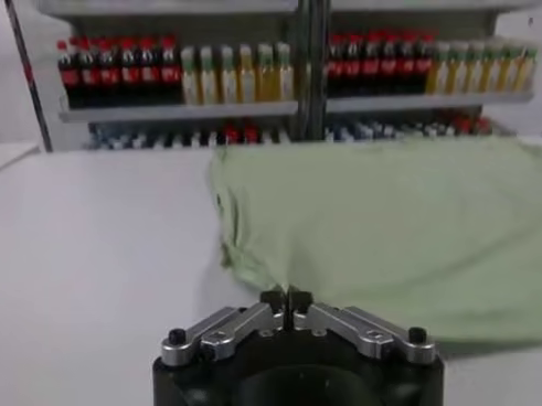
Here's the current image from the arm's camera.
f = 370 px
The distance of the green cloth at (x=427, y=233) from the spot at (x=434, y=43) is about 1371 millimeters.
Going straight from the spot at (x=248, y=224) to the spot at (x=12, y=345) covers 219 millimeters.
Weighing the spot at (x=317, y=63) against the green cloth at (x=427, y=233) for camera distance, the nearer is the green cloth at (x=427, y=233).
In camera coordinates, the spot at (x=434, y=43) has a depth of 1462 millimeters.
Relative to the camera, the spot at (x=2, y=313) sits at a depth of 262 millimeters.
